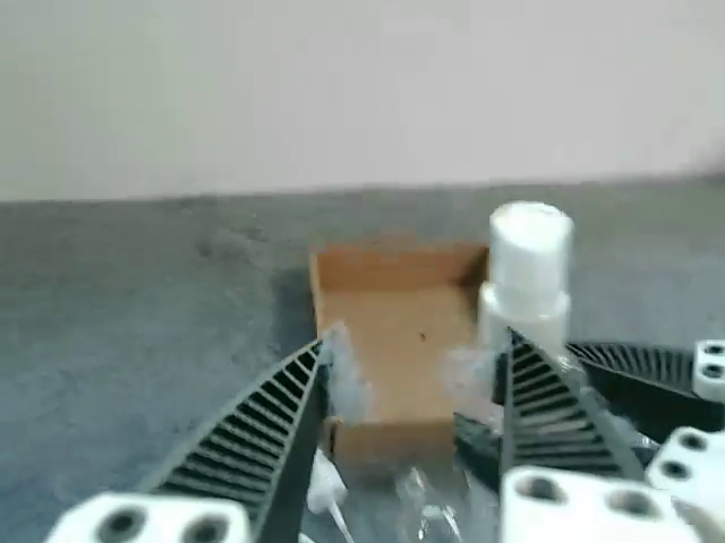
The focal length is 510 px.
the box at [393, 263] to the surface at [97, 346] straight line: 232mm
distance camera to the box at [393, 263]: 419mm
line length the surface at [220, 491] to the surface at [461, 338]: 333mm
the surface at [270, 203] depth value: 517mm
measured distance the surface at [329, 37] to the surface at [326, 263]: 197mm
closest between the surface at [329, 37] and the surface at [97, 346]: The surface at [97, 346]
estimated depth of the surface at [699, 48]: 495mm
